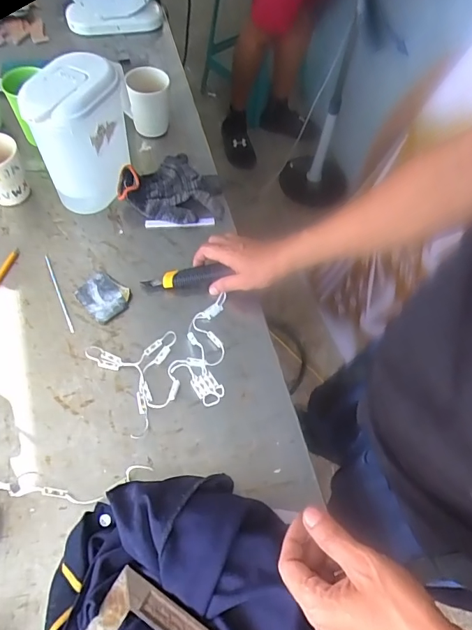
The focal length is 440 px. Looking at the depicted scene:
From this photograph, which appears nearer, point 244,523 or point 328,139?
point 244,523

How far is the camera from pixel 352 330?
4.159 ft

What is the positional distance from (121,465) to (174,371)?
128 mm

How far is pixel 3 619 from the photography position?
43.9 centimetres

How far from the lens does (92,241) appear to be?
679 millimetres

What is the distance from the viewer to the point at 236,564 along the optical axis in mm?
427

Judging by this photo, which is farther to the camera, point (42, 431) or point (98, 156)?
point (98, 156)

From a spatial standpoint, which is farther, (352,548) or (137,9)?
(137,9)

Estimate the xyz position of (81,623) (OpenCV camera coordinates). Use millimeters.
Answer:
(-145, 288, 407)

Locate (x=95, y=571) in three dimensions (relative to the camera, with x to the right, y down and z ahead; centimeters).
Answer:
(-13.6, 24.9, 42.3)

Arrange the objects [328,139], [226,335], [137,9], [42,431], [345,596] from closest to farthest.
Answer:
[345,596]
[42,431]
[226,335]
[137,9]
[328,139]

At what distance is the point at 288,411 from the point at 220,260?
22.6 centimetres

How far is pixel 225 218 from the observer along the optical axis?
27.71 inches

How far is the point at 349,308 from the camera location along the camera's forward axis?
4.150 ft

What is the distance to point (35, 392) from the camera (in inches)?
21.86

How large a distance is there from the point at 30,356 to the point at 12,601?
0.276 metres

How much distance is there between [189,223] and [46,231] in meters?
0.227

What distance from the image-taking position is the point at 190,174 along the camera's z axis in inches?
28.86

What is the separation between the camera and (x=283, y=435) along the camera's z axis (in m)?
0.542

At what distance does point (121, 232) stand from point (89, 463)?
351mm

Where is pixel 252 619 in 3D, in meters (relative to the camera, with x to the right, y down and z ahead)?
(0.015, 0.284, 0.407)

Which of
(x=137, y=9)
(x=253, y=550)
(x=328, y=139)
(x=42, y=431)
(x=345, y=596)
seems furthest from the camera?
(x=328, y=139)

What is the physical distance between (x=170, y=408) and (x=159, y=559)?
0.574 feet
